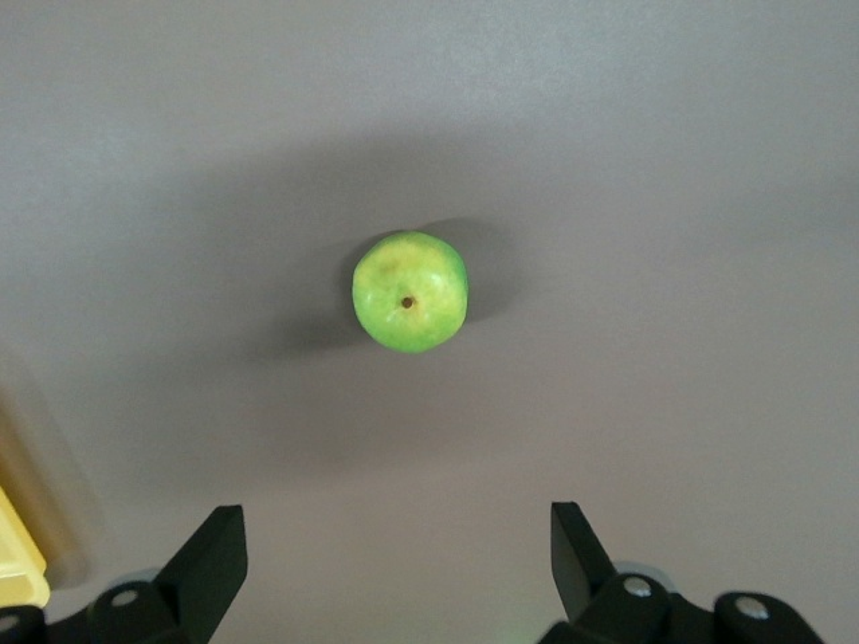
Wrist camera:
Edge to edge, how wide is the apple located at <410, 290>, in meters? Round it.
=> It's about 0.08 m across.
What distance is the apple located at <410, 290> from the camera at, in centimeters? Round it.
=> 33 cm or so.
